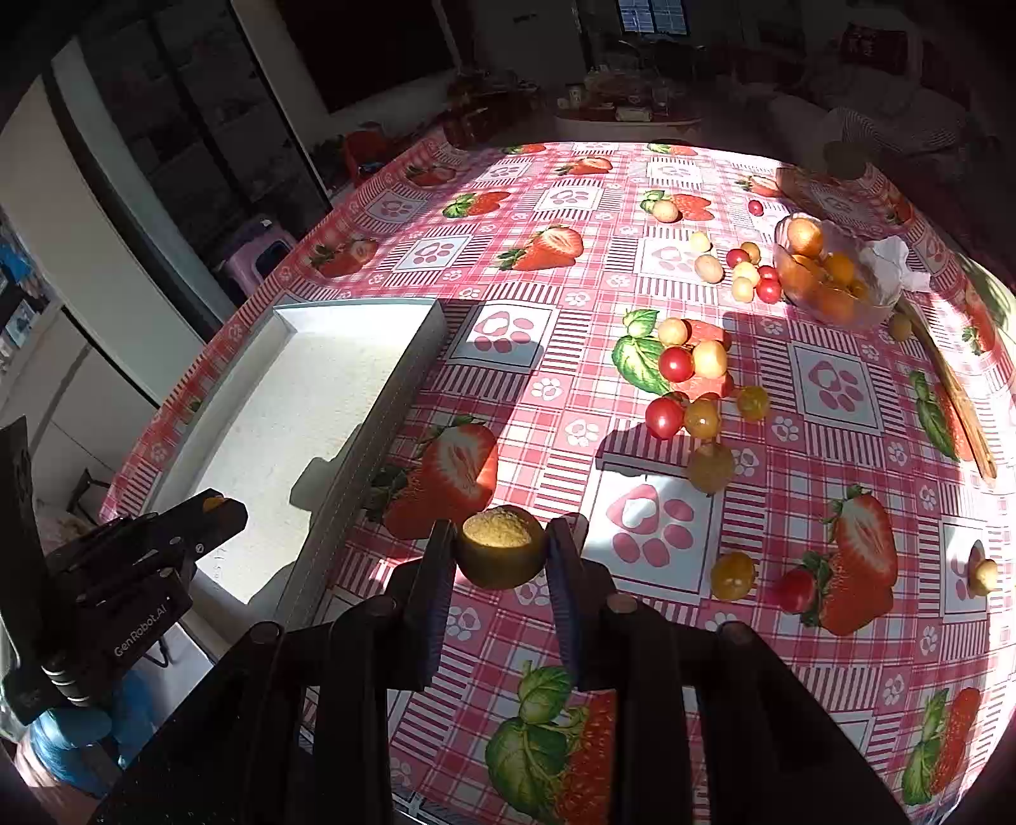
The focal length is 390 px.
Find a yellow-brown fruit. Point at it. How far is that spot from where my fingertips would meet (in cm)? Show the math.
Where the fingertips would meet: pixel (502, 540), depth ≈ 12.9 cm
Yellow-brown fruit: pixel (502, 556), depth ≈ 11.0 cm
Forward = object depth - fingertip depth = 11.0 - 12.9 = -1.9 cm
Right of the fingertips ≈ 0.0 cm
Down from the fingertips ≈ -0.1 cm
Total distance = √(forward² + right² + down²) = √((-1.9)² + 0.0² + (-0.1)²) = 1.9 cm
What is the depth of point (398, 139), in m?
2.10
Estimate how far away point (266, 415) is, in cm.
29.4
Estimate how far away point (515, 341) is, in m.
0.27
